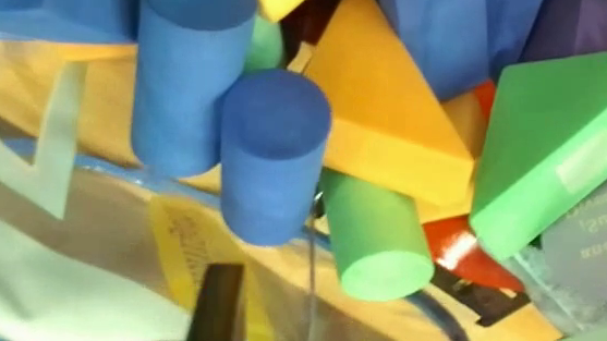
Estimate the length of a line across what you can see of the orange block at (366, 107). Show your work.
Real span: about 7.6 cm
Edge pixels: (322, 37), (425, 200)
Apparent span = sqrt((425 - 322)^2 + (200 - 37)^2) = 193 px
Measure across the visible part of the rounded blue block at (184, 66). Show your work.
Real span: about 3.3 cm
Edge pixels: (139, 57), (237, 77)
Apparent span = sqrt((237 - 139)^2 + (77 - 57)^2) = 100 px
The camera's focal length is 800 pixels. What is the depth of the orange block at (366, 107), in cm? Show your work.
Depth = focal length * real span / apparent span = 800 * 7.6 / 193 = 31.5 cm
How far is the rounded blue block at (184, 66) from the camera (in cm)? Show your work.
Depth = focal length * real span / apparent span = 800 * 3.3 / 100 = 26.4 cm
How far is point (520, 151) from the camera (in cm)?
30.9
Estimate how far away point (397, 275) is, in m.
0.31
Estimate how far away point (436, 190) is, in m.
0.31
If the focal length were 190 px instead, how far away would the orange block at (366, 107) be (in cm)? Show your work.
Depth = focal length * real span / apparent span = 190 * 7.6 / 193 = 7.5 cm
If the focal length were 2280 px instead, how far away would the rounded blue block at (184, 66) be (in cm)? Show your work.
Depth = focal length * real span / apparent span = 2280 * 3.3 / 100 = 75.2 cm
